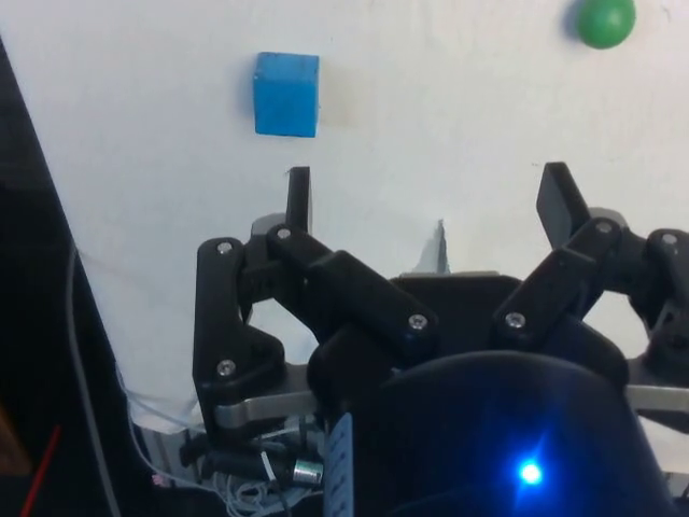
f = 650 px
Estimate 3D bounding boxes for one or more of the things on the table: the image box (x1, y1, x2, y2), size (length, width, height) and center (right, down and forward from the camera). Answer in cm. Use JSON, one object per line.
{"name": "blue cube", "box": [253, 53, 319, 137], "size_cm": [4.9, 4.8, 5.7], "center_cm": [-4.6, -13.8, 53.9]}

